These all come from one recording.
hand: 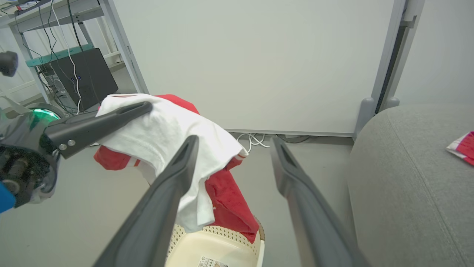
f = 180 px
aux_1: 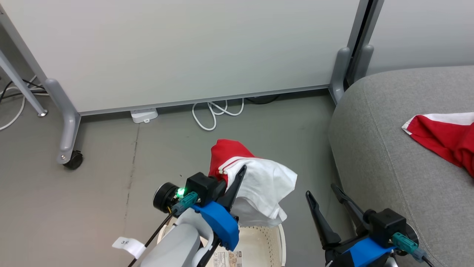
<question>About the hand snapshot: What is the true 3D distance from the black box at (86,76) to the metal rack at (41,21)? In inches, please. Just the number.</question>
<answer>26.0</answer>
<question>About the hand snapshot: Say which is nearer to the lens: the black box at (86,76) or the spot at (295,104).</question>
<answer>spot at (295,104)</answer>
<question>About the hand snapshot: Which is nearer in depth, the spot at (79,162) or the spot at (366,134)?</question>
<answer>spot at (366,134)</answer>
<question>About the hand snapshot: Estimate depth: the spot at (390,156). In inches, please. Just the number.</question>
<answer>12.7</answer>
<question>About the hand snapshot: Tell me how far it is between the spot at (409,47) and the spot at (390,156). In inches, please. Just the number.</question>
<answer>17.9</answer>
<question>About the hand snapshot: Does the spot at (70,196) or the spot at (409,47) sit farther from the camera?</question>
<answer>spot at (70,196)</answer>
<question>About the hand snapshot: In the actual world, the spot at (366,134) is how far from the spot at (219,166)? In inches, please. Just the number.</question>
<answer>17.1</answer>
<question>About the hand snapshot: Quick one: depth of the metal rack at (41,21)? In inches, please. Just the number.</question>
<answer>35.2</answer>
